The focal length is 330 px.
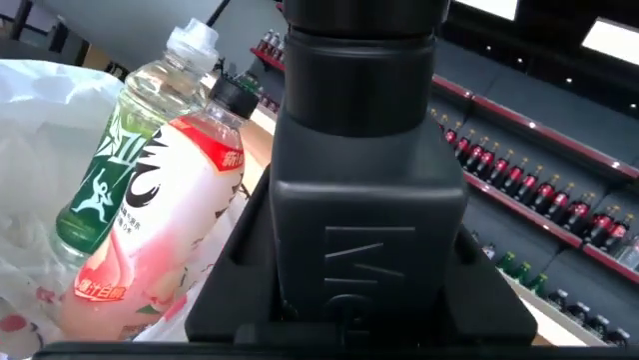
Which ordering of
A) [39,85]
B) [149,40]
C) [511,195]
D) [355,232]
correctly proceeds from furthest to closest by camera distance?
[511,195], [149,40], [39,85], [355,232]

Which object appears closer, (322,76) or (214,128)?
(322,76)

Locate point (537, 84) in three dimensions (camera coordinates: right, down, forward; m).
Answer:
(1.409, -0.619, 2.081)

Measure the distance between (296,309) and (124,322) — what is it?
208 millimetres

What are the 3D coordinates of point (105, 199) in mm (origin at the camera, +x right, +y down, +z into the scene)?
(-184, 16, 278)

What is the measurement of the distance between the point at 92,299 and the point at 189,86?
0.179 metres

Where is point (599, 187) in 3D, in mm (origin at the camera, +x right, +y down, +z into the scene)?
(1511, 37, 1740)

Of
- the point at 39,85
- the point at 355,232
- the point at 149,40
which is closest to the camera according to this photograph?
the point at 355,232

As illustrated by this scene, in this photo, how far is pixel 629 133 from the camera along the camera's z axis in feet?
5.917

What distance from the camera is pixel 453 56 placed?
2354 mm

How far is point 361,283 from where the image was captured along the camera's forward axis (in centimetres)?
6.8

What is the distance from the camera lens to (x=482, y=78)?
2.211m

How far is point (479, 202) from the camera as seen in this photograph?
6.564 feet

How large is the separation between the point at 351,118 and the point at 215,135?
0.164 meters

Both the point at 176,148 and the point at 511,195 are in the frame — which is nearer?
the point at 176,148

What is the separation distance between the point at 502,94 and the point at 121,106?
235.6 centimetres

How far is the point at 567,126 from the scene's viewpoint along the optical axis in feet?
6.259

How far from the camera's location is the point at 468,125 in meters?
2.132

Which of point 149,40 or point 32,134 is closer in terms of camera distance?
point 32,134

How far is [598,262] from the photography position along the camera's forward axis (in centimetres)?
168.4

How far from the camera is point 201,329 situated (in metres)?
0.065

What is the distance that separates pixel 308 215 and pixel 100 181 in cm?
28.6

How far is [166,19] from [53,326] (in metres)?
0.638
